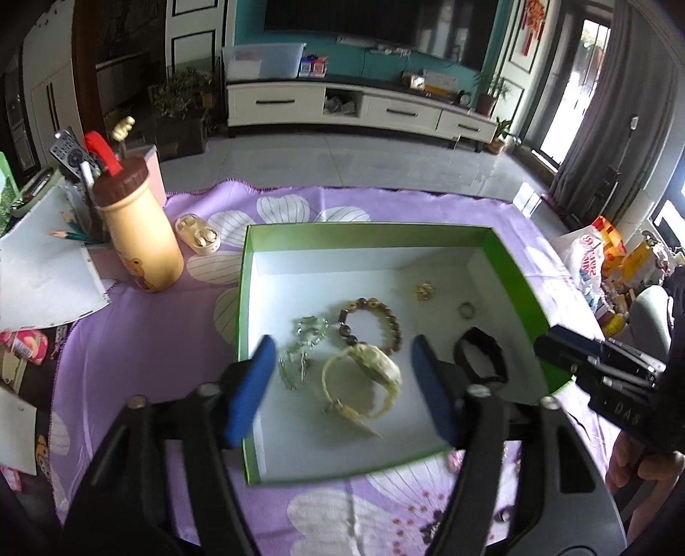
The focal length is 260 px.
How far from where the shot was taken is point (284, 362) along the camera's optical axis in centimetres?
21.7

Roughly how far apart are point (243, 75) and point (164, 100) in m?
0.54

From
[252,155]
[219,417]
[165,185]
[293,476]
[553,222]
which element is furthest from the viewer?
[553,222]

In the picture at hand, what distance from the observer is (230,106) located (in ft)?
4.11

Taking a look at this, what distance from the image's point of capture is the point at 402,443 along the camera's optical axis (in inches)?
7.26

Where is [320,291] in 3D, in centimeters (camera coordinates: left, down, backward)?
(2.4, 2.1, -27.5)

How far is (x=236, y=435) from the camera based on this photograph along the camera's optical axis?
6.2cm

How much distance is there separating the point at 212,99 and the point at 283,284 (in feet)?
5.44

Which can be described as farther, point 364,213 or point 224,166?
point 224,166

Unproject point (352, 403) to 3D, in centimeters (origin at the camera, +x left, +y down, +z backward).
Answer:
(-0.8, 11.0, -20.0)

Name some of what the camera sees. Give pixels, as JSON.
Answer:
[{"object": "dark television", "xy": [377, 21]}]

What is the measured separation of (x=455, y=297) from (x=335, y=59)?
73.60 inches

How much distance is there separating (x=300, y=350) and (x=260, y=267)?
0.314 ft

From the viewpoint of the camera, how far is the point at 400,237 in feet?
0.87

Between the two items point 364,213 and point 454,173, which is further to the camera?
point 454,173

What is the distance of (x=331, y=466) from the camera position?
167 mm

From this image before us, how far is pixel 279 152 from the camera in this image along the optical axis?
1369 mm

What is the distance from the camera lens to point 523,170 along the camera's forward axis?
2.00 metres
